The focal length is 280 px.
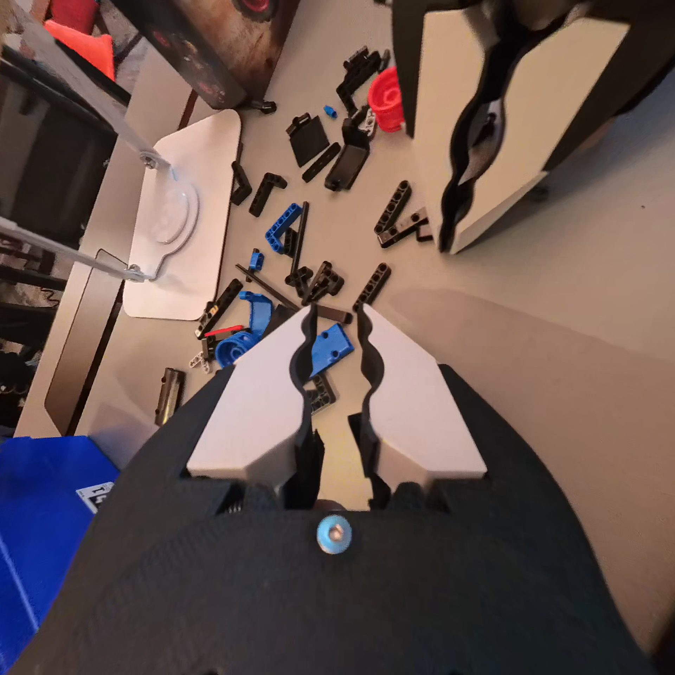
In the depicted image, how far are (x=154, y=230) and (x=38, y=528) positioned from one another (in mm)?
288

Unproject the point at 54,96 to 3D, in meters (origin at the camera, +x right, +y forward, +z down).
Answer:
(-0.869, 0.869, -0.740)

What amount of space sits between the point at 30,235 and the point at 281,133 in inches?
8.47

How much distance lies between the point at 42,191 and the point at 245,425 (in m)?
1.408

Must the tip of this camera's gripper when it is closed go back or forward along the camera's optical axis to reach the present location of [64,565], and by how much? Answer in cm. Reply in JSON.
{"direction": "forward", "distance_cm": 4.1}

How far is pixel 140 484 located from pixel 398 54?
169 mm

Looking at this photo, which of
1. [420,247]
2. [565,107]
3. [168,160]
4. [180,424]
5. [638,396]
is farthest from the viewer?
[168,160]

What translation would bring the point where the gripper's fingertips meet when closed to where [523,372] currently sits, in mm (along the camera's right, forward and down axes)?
(100, 1, 34)

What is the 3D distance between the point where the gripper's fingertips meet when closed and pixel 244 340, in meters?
0.109

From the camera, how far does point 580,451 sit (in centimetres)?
13.8

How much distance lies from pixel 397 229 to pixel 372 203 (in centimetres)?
3.7

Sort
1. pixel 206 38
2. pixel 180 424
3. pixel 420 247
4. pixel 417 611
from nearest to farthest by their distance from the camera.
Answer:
pixel 417 611 → pixel 180 424 → pixel 420 247 → pixel 206 38

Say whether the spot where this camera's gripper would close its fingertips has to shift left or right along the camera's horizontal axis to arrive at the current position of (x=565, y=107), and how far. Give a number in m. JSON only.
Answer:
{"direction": "right", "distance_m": 0.078}

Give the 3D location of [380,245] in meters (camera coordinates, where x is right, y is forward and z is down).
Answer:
(0.030, 0.196, -0.063)

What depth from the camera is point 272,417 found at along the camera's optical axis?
0.247 feet

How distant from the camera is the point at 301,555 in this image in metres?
0.047

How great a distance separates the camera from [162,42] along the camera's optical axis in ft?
0.785

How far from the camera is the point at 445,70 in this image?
0.109m

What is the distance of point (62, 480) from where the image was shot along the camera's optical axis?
0.269 meters

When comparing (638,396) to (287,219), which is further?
(287,219)

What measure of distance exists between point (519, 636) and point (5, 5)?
367 millimetres

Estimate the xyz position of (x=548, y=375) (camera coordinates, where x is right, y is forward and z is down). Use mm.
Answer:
(110, 147, 20)

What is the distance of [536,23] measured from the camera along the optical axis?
0.336ft

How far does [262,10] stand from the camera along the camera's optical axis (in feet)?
0.807

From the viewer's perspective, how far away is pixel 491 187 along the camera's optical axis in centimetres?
12.7

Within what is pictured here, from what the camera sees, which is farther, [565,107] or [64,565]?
[64,565]

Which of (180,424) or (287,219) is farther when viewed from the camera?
(287,219)
